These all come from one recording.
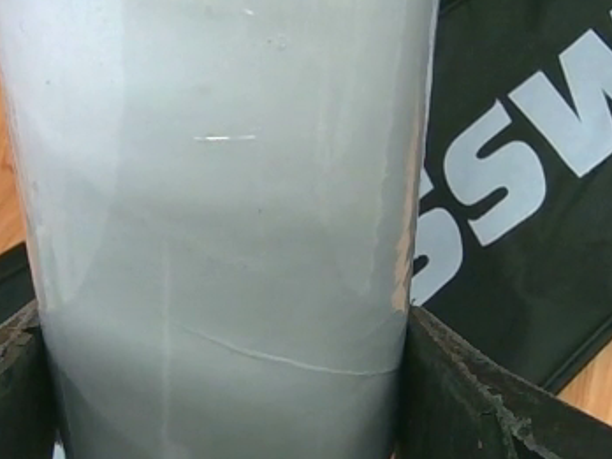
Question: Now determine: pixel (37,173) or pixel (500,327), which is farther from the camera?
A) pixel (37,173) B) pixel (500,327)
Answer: B) pixel (500,327)

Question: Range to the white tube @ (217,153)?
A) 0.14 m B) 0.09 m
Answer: B) 0.09 m

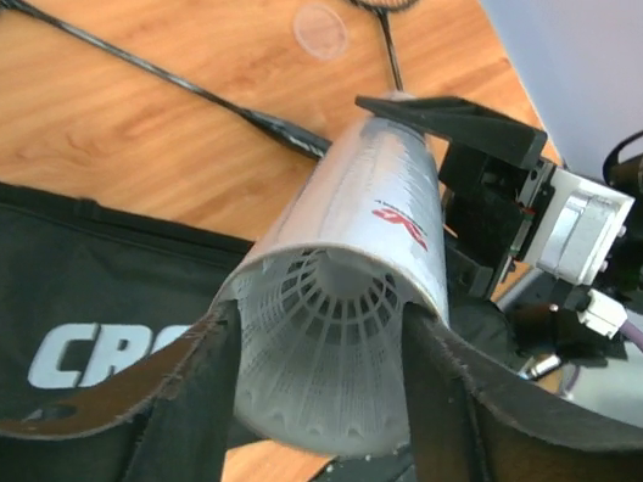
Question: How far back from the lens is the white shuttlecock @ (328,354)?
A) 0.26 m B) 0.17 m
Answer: B) 0.17 m

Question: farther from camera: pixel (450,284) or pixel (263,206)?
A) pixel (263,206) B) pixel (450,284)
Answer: A) pixel (263,206)

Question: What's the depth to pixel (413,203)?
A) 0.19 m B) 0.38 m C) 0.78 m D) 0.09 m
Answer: A) 0.19 m

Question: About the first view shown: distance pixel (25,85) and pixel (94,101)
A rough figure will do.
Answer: 0.01 m.

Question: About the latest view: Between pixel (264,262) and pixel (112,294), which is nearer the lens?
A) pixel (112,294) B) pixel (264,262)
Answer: B) pixel (264,262)

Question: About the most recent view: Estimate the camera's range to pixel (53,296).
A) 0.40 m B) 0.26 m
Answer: A) 0.40 m

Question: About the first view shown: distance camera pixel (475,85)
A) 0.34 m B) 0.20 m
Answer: A) 0.34 m

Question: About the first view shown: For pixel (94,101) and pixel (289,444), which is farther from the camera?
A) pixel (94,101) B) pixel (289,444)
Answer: B) pixel (289,444)

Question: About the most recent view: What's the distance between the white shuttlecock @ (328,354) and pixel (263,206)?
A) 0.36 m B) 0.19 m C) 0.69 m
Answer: A) 0.36 m

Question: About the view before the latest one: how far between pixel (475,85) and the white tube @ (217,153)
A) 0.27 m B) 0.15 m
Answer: A) 0.27 m

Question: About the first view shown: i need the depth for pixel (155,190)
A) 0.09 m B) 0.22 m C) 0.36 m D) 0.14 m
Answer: A) 0.09 m

